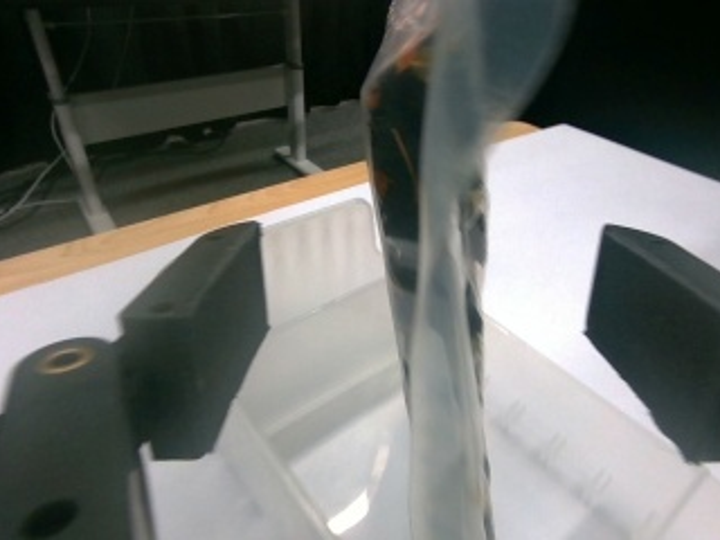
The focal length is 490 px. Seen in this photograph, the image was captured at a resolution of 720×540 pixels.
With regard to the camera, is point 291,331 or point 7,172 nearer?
point 291,331

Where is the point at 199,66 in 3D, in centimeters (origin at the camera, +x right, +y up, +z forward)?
(-63.9, 81.6, 200.1)

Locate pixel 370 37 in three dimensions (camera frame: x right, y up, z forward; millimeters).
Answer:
(56, 1187, 2486)

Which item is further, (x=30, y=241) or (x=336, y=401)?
(x=30, y=241)

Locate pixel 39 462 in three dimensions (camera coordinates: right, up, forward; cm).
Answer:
(-3.5, -2.1, 5.5)

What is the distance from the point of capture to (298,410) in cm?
26.2

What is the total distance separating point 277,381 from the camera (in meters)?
0.257

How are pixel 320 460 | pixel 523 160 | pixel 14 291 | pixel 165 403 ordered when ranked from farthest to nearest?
pixel 523 160
pixel 14 291
pixel 320 460
pixel 165 403

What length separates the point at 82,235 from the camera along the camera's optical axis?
1595 mm

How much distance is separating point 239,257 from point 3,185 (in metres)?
2.154

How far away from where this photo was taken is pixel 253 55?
2117 millimetres

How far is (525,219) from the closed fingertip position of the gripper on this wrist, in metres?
0.365

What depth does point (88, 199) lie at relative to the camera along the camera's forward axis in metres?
1.568

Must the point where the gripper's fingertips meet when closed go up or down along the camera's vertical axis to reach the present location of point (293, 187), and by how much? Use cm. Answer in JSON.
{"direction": "up", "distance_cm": 7.7}

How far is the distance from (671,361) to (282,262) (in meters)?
0.190

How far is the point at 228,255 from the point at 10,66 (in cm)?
212.9

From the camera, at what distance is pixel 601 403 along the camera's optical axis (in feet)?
0.685

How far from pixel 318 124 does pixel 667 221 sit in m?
2.120

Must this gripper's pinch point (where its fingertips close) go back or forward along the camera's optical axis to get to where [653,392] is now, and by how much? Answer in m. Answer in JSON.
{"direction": "back", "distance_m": 0.022}

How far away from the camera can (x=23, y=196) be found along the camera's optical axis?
176.5 centimetres

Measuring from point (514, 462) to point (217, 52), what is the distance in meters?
2.129

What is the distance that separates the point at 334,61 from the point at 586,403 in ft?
8.170

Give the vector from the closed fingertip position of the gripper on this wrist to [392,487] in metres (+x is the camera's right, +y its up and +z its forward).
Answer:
(0.003, -0.108, 0.125)

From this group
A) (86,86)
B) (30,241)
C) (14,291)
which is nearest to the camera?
(14,291)

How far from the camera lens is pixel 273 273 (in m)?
0.245

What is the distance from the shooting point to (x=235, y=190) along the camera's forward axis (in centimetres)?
188.2

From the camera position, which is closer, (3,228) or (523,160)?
(523,160)
